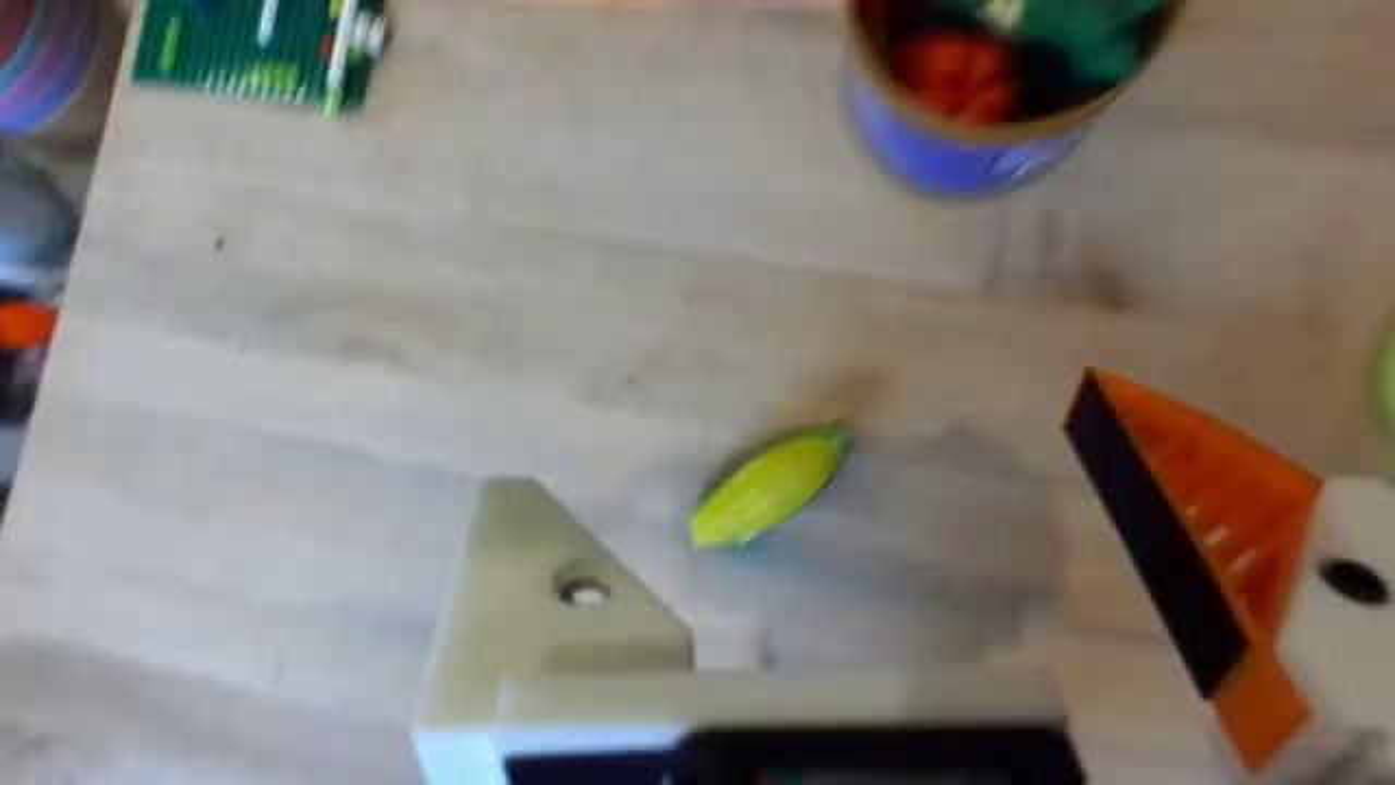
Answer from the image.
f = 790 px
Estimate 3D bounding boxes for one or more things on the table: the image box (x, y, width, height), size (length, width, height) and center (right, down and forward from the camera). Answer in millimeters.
- yellow toy vegetable: [691, 423, 161, 124]; [95, 35, 25]; [39, 49, 413] mm

